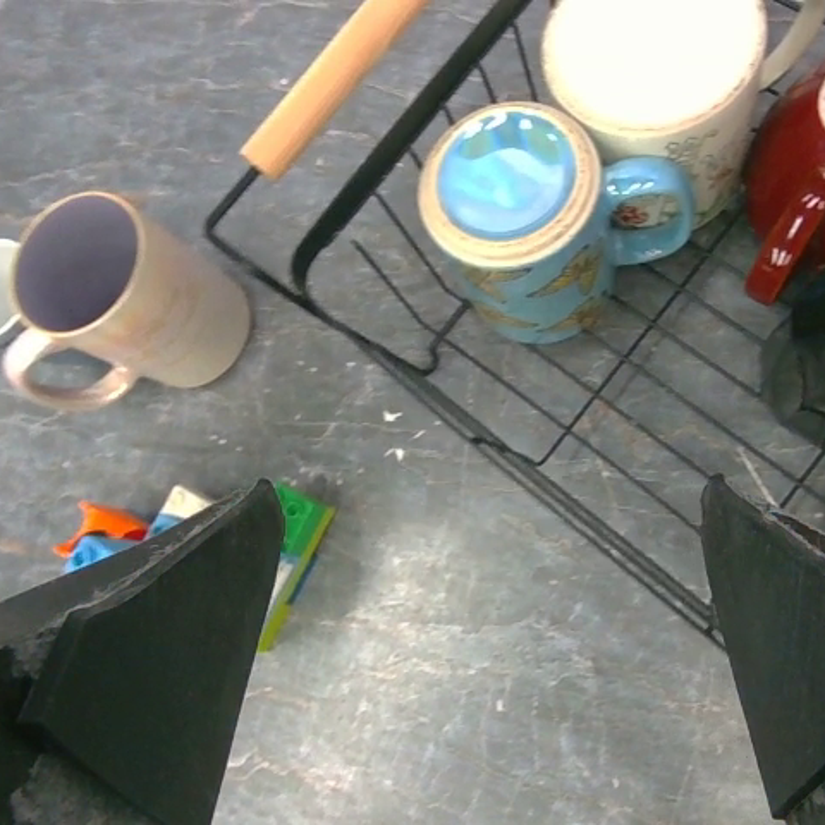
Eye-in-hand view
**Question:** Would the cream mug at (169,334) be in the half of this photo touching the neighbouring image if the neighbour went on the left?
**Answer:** yes

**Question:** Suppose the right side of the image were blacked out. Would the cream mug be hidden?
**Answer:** no

